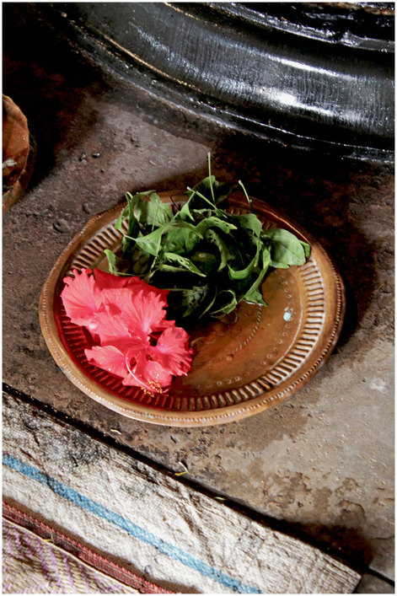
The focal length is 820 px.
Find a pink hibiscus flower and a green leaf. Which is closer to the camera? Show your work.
Pink hibiscus flower: pixel (128, 328), depth ≈ 55.9 cm
Green leaf: pixel (260, 276), depth ≈ 61.8 cm
Depths: 55.9 < 61.8
Closer: pink hibiscus flower
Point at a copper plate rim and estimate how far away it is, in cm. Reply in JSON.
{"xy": [203, 414], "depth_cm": 61.6}
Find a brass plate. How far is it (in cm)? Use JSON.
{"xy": [222, 346], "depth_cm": 64.7}
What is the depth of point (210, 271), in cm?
60.9
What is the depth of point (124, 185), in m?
0.770
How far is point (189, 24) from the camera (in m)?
0.758
